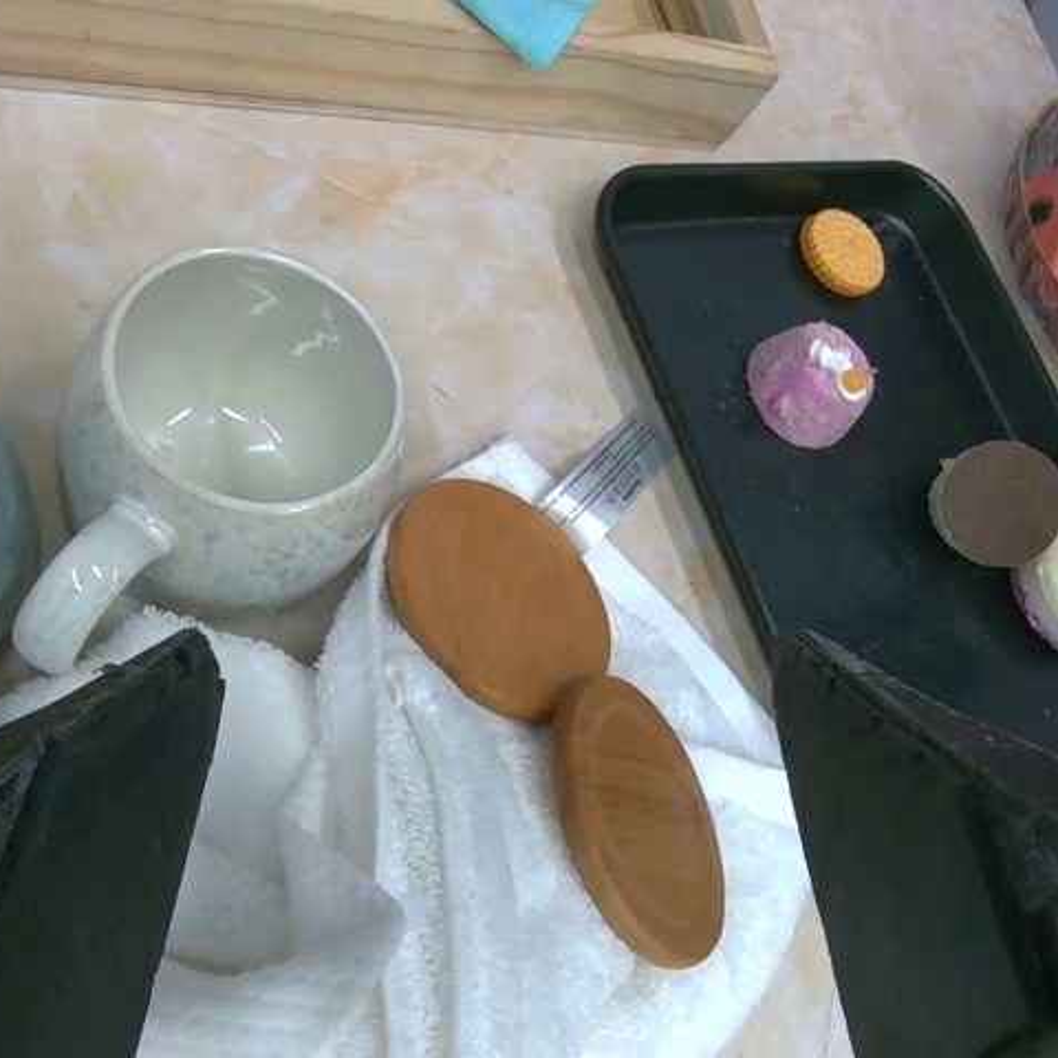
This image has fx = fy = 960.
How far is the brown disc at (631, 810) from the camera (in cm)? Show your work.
True span ~ 8.5 cm
Edges: (590, 684), (684, 967)
Span in the image = sqrt((684 - 590)**2 + (967 - 684)**2) = 298 px
Distance from the camera = focal length * true span / span in the image = 960 * 8.5 / 298 = 27.4 cm
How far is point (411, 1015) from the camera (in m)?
0.201
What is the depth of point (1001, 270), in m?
0.547
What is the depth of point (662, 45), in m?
0.411
